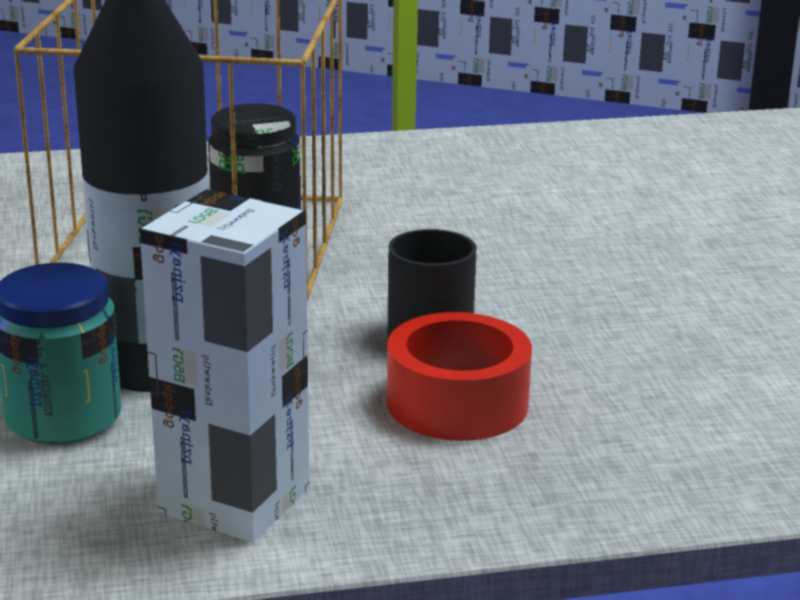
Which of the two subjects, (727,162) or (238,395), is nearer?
(238,395)

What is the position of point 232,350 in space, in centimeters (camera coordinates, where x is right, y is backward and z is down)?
(-9.8, -91.2, 3.0)

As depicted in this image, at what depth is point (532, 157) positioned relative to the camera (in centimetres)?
157.0

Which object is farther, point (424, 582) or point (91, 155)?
point (91, 155)

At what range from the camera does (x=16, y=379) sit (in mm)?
1045

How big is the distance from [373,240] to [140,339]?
0.322m

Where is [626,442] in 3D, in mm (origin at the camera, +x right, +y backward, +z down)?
(157, -1081, 99)

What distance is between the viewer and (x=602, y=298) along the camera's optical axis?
1284 mm

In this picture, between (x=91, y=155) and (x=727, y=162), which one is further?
(x=727, y=162)

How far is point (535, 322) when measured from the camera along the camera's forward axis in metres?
1.243

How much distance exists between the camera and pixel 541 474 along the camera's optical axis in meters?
1.043

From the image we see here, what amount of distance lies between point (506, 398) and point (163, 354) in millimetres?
259

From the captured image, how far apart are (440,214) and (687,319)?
0.283 meters

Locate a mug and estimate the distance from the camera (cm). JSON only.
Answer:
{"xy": [429, 281], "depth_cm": 115.9}

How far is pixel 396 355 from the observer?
108.9cm

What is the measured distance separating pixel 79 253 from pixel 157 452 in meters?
0.418

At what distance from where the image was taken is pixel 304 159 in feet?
3.989

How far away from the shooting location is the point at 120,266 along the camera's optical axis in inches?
43.00
